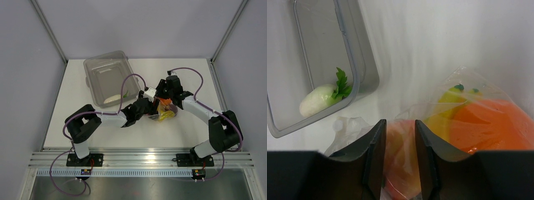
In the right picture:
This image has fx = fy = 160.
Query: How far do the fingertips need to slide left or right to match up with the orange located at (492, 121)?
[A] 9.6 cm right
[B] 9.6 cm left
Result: [A]
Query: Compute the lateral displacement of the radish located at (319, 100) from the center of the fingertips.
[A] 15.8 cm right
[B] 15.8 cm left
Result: [B]
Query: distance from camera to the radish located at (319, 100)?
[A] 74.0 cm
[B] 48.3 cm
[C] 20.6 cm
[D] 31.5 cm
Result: [D]
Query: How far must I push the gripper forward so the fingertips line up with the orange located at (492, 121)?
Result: 1.2 cm
